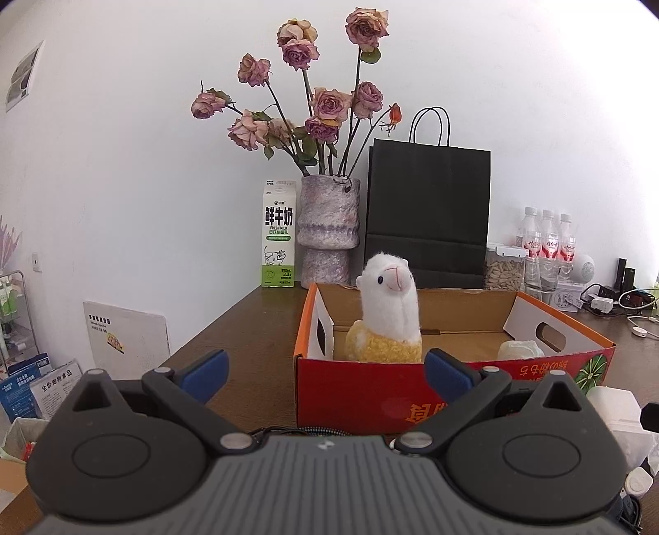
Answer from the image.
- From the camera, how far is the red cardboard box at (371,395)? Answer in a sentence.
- It's about 8.4 inches away.
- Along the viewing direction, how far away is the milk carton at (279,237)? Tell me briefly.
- Close to 25.6 inches.
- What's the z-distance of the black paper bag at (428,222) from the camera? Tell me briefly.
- Roughly 23.3 inches.
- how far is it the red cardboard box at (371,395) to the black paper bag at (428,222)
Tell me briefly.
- Estimated: 18.1 inches.
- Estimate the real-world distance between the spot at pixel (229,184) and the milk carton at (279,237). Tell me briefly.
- approx 9.0 inches
